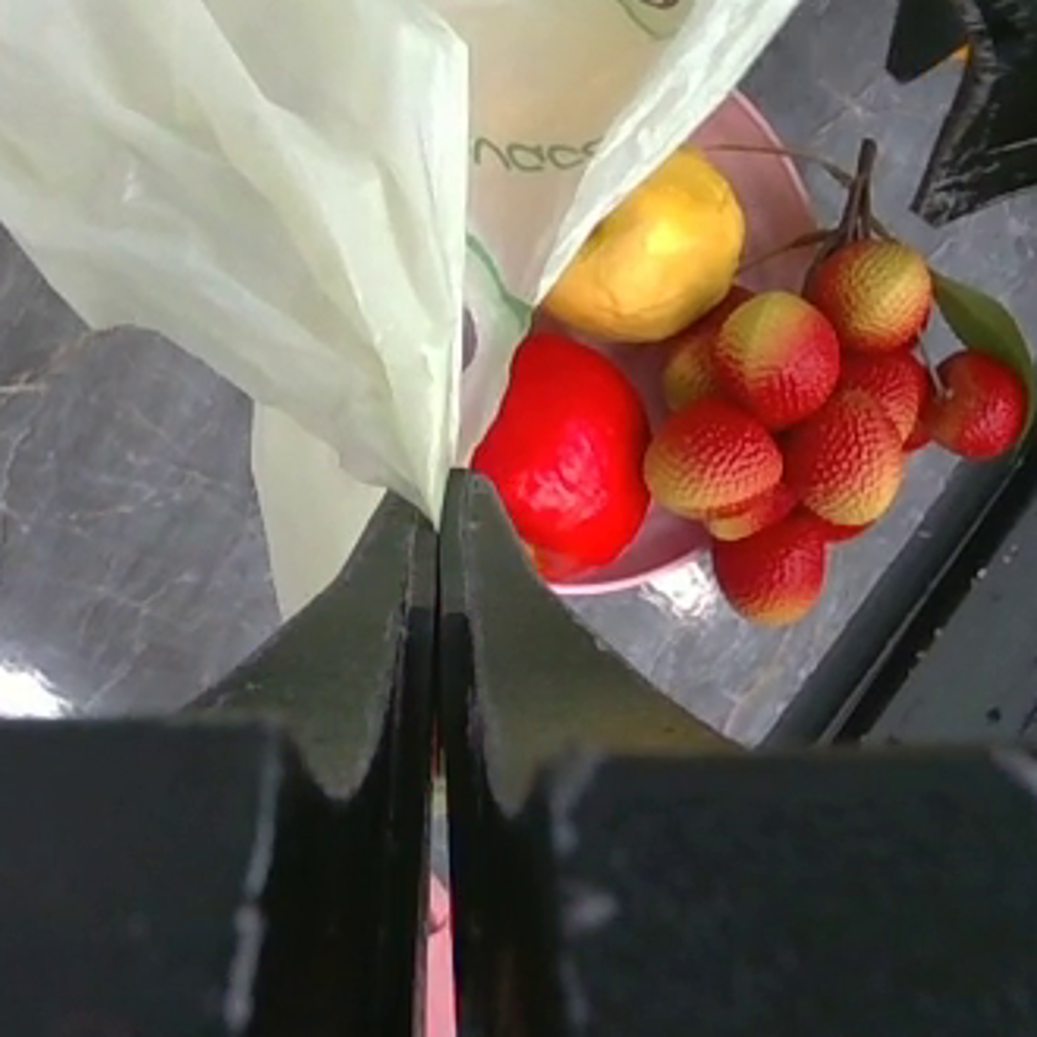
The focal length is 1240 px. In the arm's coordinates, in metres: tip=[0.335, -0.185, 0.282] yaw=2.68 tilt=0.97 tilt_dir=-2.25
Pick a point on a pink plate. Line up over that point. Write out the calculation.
Pink plate: pixel (768, 186)
Spot straight below the gripper: (208, 450)
Offset right in the picture ≈ 0.203 m
Offset up in the picture ≈ 0.095 m
Picture right, in the arm's axes = (cos(yaw), sin(yaw)) = (cos(2.68), sin(2.68)) = (-0.895, 0.445)
Picture up, in the arm's axes = (-sin(yaw), cos(yaw)) = (-0.445, -0.895)
Move = offset right · picture right + offset up · picture up = 0.203 · (-0.895, 0.445) + 0.095 · (-0.445, -0.895) = (-0.224, 0.005) m
Target = tip + move = (0.335, -0.185) + (-0.224, 0.005) = (0.111, -0.180) m
Length of the move = √((-0.224)² + 0.005²) = 0.224 m
Lined up to begin with (within 0.02 m)? 0.224 ≥ 0.02, so no
